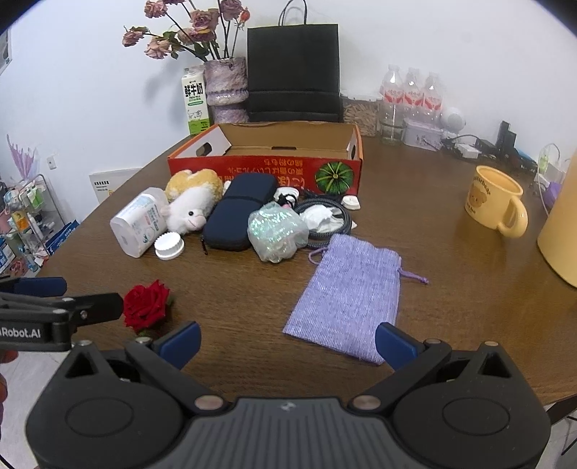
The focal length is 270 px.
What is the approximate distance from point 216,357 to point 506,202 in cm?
45.4

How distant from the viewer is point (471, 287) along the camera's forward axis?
0.892 feet

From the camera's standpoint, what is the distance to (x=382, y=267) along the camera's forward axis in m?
0.287

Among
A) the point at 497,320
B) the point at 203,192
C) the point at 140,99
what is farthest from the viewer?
the point at 140,99

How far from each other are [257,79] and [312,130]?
262 mm

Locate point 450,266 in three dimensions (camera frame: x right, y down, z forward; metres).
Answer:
(0.206, 0.008, 0.299)

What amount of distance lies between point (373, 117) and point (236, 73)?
404 millimetres

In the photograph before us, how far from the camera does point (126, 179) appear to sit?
1.060m

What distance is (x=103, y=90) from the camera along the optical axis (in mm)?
759

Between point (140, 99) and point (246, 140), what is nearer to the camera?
point (246, 140)

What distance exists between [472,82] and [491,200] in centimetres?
55.4

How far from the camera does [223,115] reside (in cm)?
70.6

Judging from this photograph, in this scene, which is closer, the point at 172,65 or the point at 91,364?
the point at 91,364

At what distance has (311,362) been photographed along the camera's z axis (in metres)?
0.223

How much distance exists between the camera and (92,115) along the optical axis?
2.775ft

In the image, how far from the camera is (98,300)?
5.31 inches

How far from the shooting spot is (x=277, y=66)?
583mm

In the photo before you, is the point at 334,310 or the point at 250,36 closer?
the point at 334,310

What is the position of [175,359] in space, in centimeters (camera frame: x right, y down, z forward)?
(-4.8, 4.1, 10.0)

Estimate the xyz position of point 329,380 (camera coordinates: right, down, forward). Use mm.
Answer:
(34, 101, 209)

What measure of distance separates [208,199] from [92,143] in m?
1.141

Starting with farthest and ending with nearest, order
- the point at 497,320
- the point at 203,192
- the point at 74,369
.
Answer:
the point at 203,192
the point at 497,320
the point at 74,369

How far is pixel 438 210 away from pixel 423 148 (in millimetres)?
345
